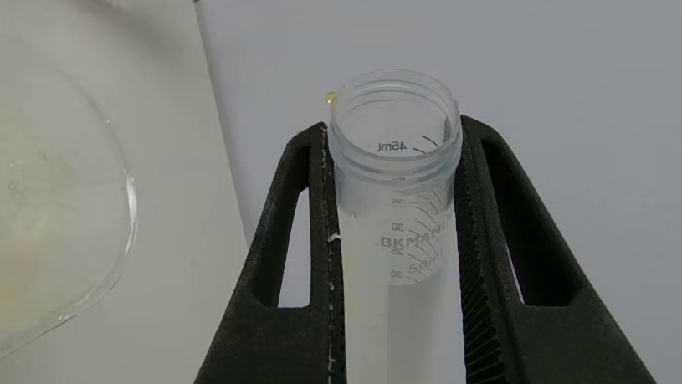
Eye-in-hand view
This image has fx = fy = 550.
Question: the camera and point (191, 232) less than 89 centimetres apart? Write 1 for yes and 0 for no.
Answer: 1

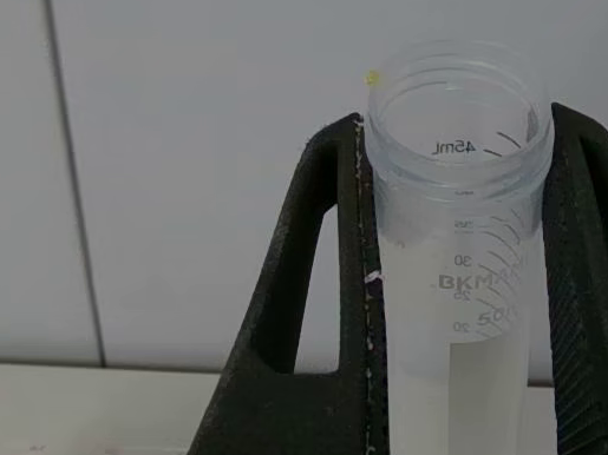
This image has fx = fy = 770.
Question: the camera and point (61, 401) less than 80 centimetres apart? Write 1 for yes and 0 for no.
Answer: 1

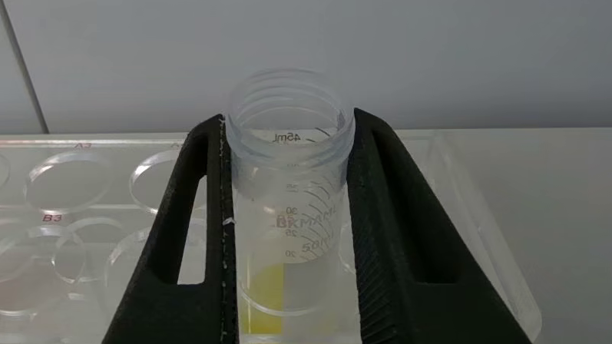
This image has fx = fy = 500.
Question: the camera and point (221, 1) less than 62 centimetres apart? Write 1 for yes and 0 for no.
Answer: 1

